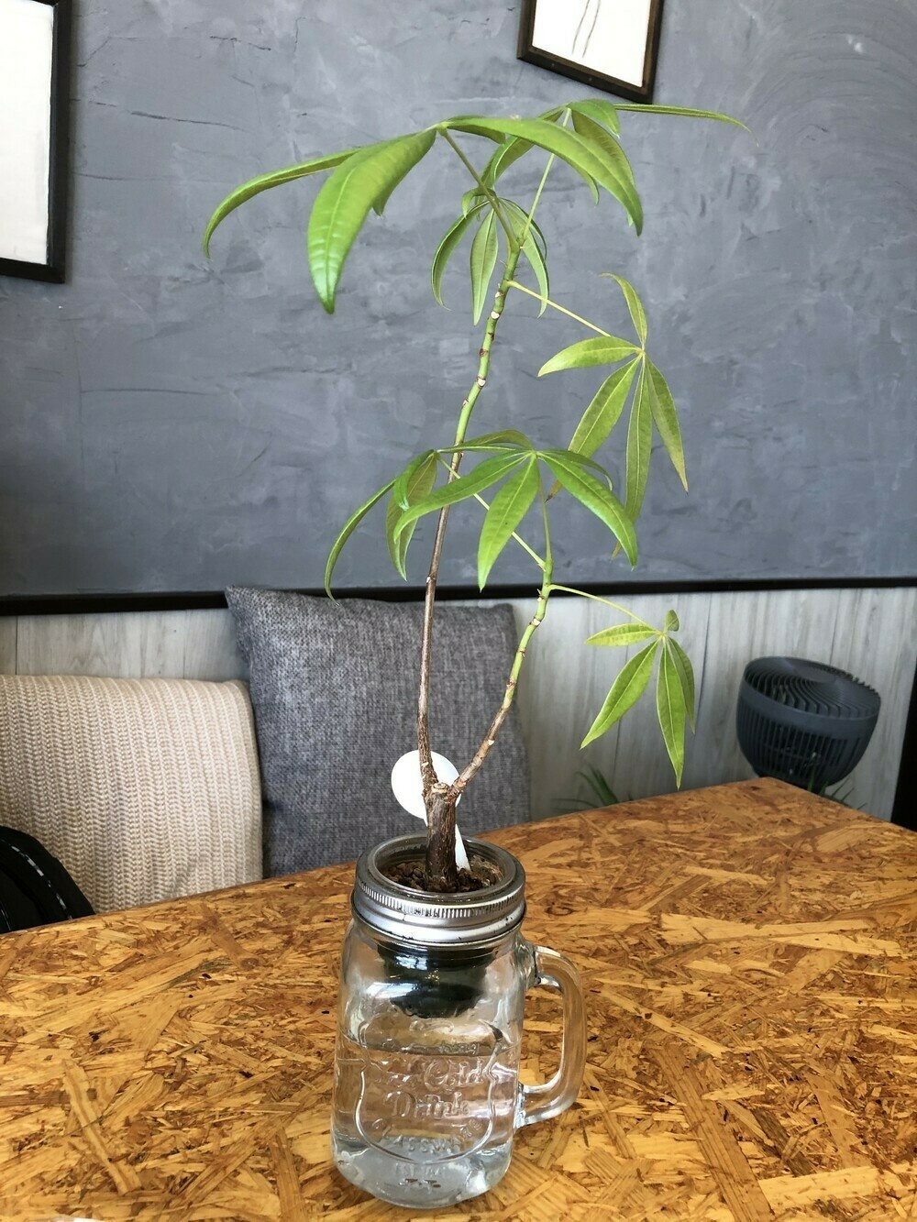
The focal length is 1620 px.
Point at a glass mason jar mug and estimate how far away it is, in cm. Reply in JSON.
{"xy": [442, 1034], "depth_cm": 66.0}
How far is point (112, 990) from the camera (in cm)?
84.0
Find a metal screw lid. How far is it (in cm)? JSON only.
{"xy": [438, 908], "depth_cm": 64.5}
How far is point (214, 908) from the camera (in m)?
0.95
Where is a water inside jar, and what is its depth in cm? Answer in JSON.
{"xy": [425, 1108], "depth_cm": 66.5}
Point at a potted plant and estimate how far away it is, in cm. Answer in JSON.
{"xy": [418, 885], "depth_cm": 68.9}
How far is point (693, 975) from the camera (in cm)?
91.7
